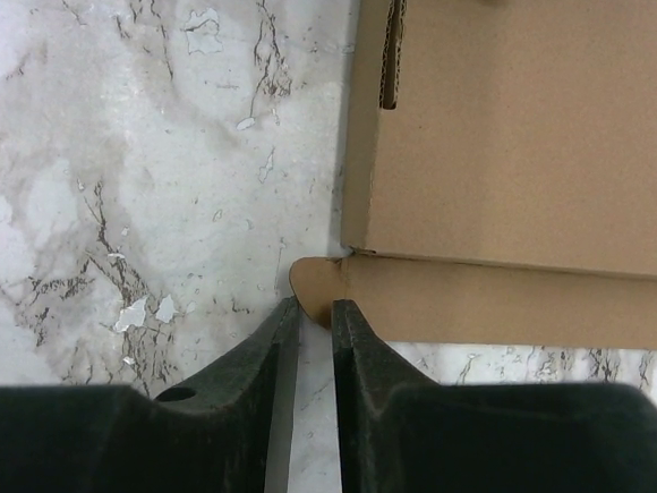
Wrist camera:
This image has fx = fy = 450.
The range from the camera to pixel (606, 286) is 16.4cm.
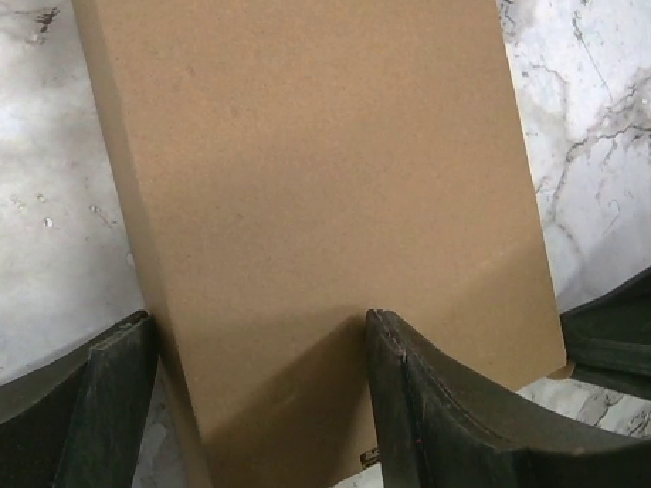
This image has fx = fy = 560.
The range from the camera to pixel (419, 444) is 9.3cm.
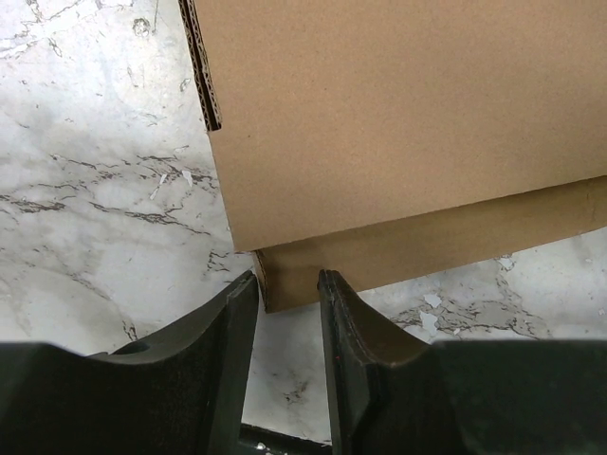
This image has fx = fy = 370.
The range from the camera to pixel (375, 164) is 12.5cm.
